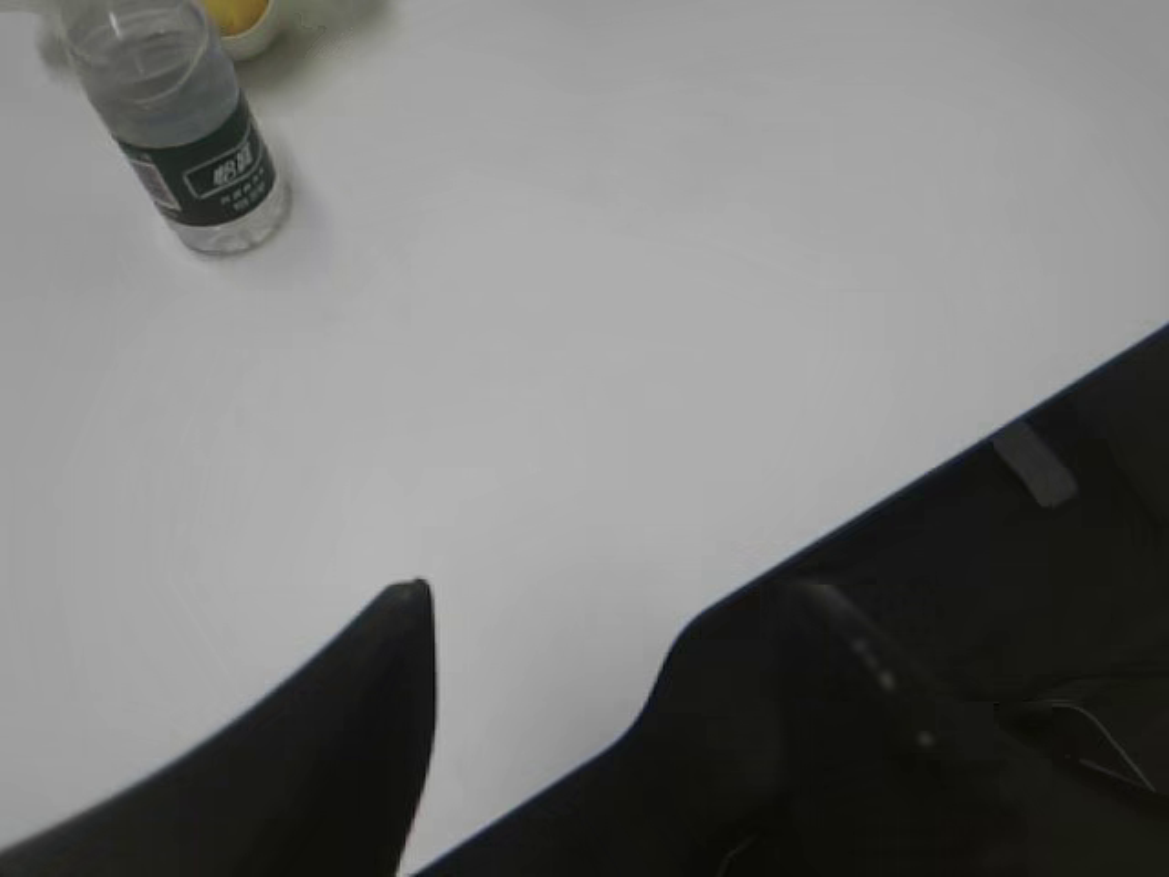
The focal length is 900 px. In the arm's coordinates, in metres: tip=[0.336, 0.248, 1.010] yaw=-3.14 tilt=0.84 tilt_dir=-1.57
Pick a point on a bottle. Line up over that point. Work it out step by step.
Bottle: pixel (156, 72)
Going straight down, the gripper lands at: (587, 795)
Error right in the picture ≈ -0.175 m
Error up in the picture ≈ 0.255 m
Picture right, in the arm's axes = (cos(yaw), sin(yaw)) = (cos(-3.14), sin(-3.14)) = (-1.000, -0.002)
Picture up, in the arm's axes = (-sin(yaw), cos(yaw)) = (0.002, -1.000)
Move = error right × picture right + error up × picture up = -0.175 × (-1.000, -0.002) + 0.255 × (0.002, -1.000) = (0.176, -0.255) m
New position = tip + move = (0.336, 0.248) + (0.176, -0.255) = (0.512, -0.007) m
Distance to move = √(0.176² + (-0.255)²) = 0.310 m
Lined up before moving (within 0.02 m)? 0.310 ≥ 0.02, so no
